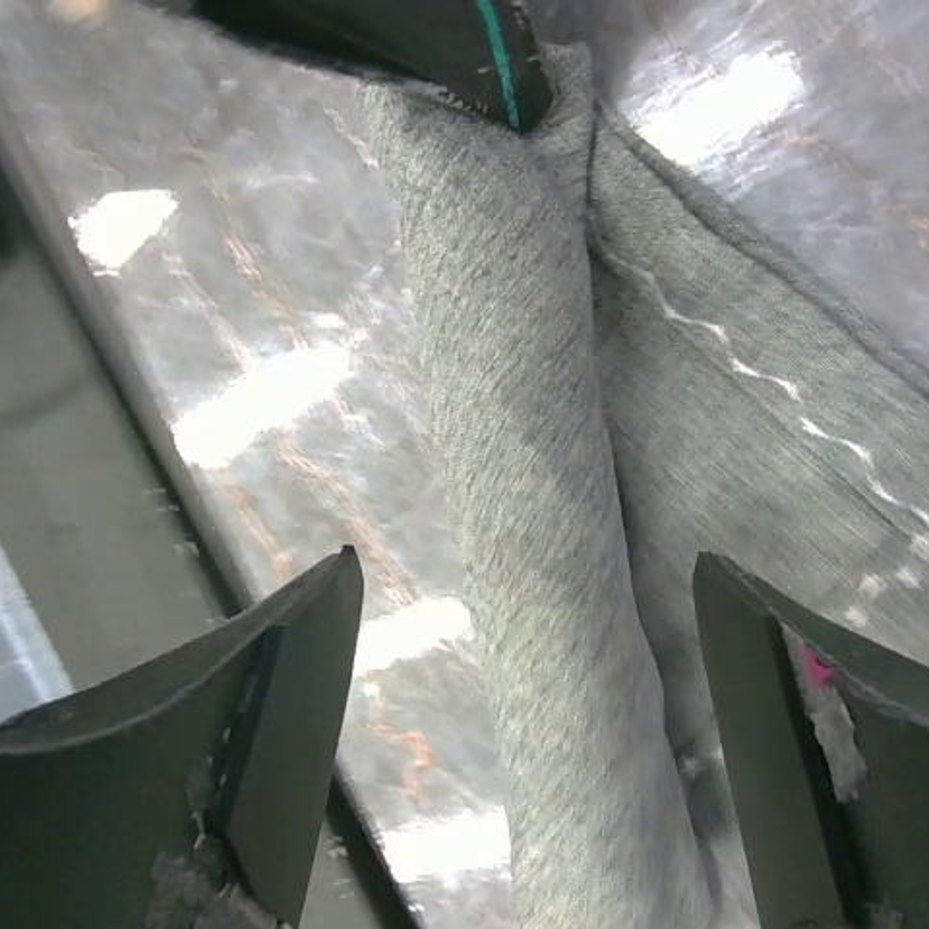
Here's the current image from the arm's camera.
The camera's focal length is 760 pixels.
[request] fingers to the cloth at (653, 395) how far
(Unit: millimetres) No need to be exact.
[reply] 77 mm
